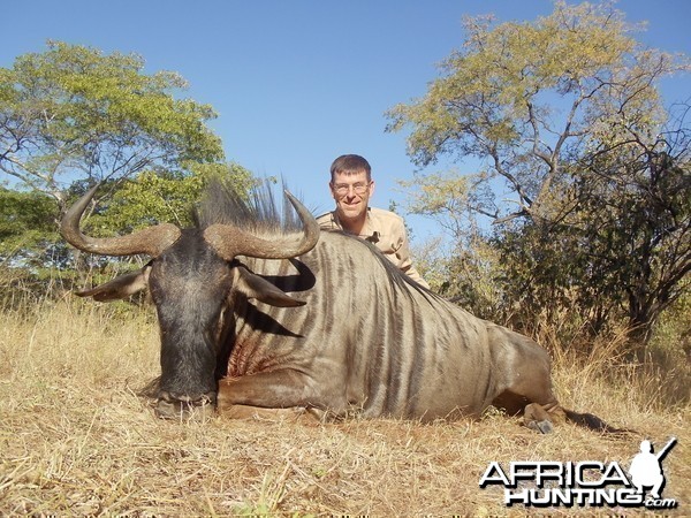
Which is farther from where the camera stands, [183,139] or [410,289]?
[183,139]

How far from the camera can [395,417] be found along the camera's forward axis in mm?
3818

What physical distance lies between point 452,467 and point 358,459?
449 mm

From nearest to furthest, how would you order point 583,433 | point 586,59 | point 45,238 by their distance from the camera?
point 583,433
point 45,238
point 586,59

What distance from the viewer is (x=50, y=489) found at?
1.96 meters

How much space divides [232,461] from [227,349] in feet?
4.16

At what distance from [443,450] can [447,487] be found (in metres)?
0.59

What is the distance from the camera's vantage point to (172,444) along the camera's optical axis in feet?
8.15

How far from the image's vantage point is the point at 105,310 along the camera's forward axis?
7.89m

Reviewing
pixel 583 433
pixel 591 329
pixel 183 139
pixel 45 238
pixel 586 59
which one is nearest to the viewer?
pixel 583 433

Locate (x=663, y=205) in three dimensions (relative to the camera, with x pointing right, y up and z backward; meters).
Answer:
(2.85, 0.48, -5.61)

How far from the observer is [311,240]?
3477mm

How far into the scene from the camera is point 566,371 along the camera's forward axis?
17.4 feet

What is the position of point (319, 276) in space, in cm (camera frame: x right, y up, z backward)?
(-16, -11, -380)

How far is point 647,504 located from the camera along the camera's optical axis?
242 cm

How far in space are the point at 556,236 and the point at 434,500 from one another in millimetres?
4679

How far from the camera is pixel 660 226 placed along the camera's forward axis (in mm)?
5719

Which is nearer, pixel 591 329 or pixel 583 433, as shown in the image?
pixel 583 433

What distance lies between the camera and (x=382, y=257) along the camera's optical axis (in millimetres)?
4168

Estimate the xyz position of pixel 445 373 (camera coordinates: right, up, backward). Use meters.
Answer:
(0.65, -0.74, -4.06)

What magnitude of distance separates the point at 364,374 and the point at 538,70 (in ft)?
58.6

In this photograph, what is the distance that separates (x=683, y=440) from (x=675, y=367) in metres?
2.76

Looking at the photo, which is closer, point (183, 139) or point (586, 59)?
point (183, 139)
